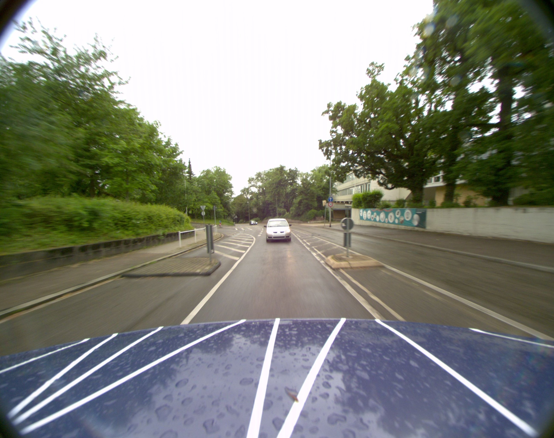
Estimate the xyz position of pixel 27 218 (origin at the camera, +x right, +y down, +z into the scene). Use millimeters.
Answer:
(-8474, -91, 6586)

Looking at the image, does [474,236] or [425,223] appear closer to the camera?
[474,236]

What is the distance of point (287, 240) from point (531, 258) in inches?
426

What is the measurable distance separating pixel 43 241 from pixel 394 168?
2001 cm

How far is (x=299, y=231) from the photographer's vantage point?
21.8 meters

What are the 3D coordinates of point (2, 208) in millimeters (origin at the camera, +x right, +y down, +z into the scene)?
(-7992, -374, 5639)

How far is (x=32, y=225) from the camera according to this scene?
633cm

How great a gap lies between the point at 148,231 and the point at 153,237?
64cm

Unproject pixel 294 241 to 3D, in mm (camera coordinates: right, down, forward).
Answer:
(1142, 1411, 13687)

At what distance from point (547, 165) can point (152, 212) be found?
64.4ft

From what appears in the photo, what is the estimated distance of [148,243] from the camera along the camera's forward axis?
1053cm

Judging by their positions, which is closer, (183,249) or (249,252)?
(249,252)

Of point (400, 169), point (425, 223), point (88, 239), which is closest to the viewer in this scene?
point (88, 239)

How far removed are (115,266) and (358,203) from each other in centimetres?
2602

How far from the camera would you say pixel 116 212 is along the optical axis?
9.75 metres

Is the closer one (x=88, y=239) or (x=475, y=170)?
(x=88, y=239)

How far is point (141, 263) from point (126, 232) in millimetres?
3426

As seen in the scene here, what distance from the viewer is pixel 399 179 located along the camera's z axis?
16.4 metres

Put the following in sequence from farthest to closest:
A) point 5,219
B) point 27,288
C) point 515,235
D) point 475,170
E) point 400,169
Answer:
point 400,169, point 475,170, point 515,235, point 5,219, point 27,288

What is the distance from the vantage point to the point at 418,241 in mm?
10610

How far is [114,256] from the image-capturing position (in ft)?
27.0

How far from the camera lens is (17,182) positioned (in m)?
5.73

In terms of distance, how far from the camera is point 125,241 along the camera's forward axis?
29.6ft
